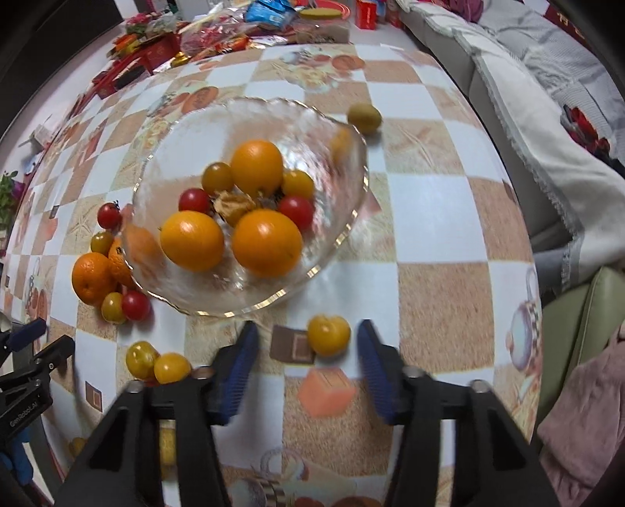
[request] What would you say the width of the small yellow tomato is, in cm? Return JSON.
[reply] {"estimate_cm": 2.1}
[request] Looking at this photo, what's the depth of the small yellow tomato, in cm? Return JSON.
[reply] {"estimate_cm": 10.9}
